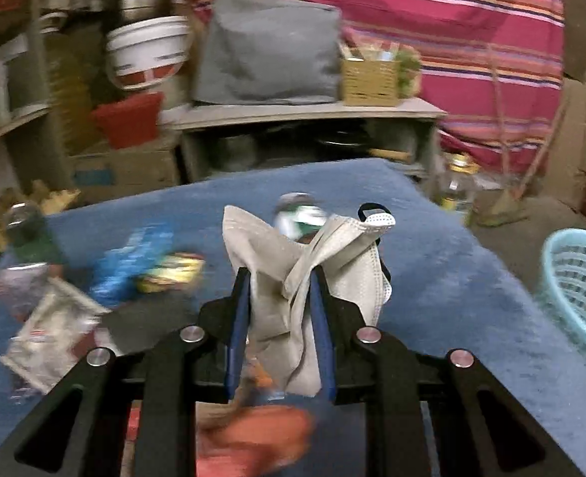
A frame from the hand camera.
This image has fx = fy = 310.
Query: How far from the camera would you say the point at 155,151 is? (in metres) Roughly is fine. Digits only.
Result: 0.71
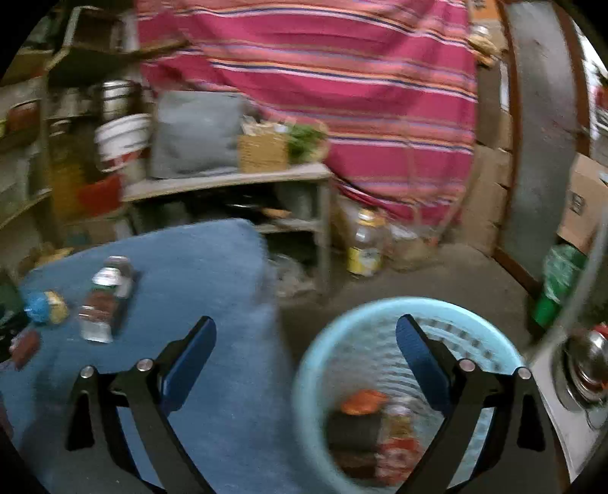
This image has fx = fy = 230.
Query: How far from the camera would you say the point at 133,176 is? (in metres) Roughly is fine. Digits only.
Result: 0.82
